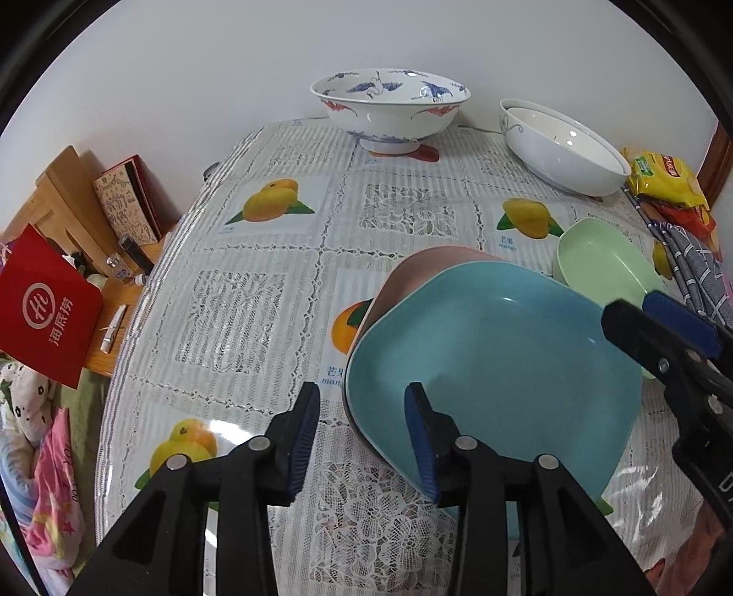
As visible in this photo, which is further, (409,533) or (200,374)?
(200,374)

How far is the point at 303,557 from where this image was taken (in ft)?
0.364

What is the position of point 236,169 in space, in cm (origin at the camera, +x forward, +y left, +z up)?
(28.7, 15.5, 18.3)

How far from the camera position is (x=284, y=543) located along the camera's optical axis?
4.52 inches

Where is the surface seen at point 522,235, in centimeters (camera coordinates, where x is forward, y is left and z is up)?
(21.0, -14.0, 7.3)

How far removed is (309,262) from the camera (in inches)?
8.04

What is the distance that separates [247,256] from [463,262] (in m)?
0.164

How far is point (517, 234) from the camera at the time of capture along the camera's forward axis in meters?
0.210

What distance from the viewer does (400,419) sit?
0.129m

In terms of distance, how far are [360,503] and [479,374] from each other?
3.75 inches

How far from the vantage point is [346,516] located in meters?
0.124

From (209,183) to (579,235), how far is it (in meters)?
0.404

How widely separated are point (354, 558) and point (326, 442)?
2.78 inches

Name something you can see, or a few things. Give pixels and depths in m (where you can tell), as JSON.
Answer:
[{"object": "green square plate", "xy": [599, 265], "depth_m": 0.195}, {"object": "red bag", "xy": [51, 306]}, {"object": "teal square plate", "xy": [494, 361], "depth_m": 0.145}, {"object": "pink plate", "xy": [427, 271], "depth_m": 0.168}]

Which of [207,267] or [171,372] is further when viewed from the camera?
[207,267]

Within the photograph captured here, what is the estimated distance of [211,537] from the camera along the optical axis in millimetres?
112

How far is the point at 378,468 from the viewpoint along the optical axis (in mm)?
137

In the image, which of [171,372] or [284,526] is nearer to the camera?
[284,526]
